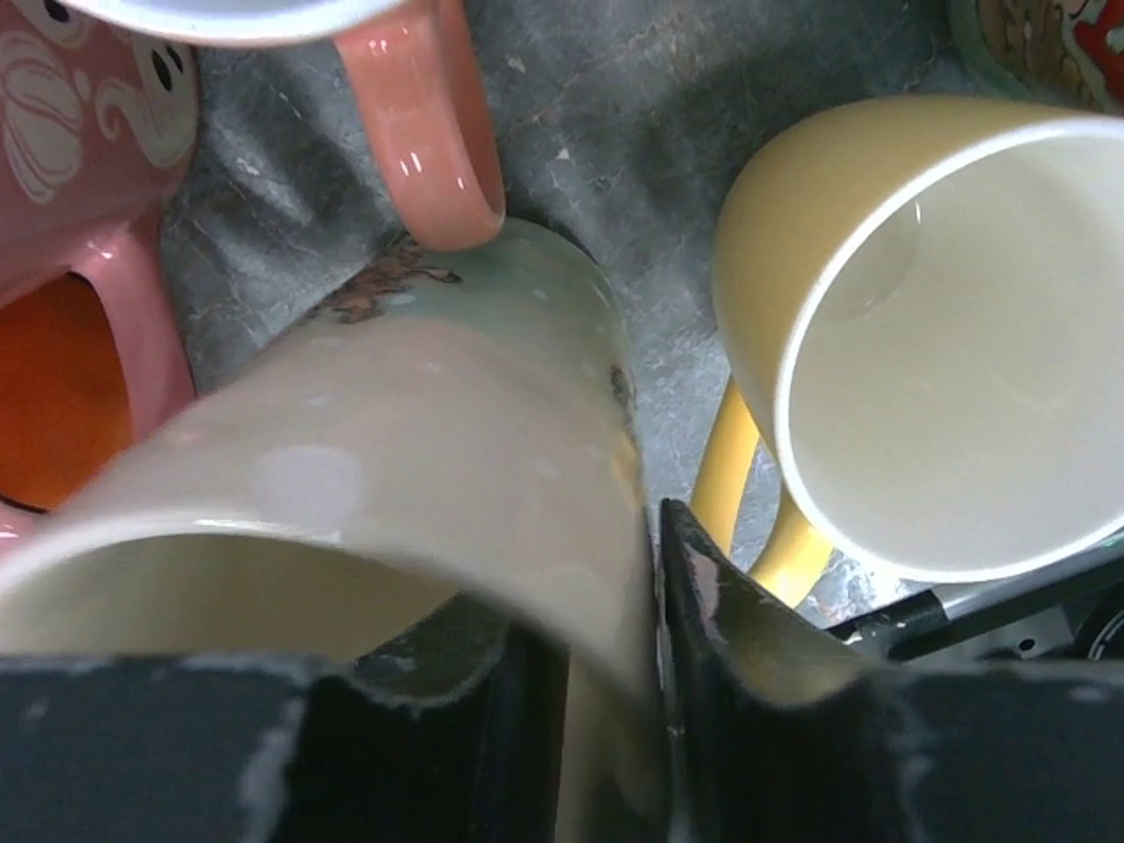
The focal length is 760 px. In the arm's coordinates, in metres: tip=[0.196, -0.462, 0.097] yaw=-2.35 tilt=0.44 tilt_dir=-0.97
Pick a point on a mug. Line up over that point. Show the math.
Mug: pixel (18, 95)
Where the gripper would land: (590, 365)
Error right in the picture ≈ -0.088 m
Error up in the picture ≈ 0.078 m
Picture right, in the arm's axes = (cos(yaw), sin(yaw)) = (cos(-2.35), sin(-2.35)) = (-0.703, -0.711)
Picture up, in the arm's axes = (-sin(yaw), cos(yaw)) = (0.711, -0.703)
Move = error right × picture right + error up × picture up = -0.088 × (-0.703, -0.711) + 0.078 × (0.711, -0.703) = (0.117, 0.008) m
Goal = tip + move = (0.196, -0.462) + (0.117, 0.008) = (0.313, -0.454) m
Distance to move = √(0.117² + 0.008²) = 0.117 m
Lined up to begin with (within 0.02 m)? 0.117 ≥ 0.02, so no
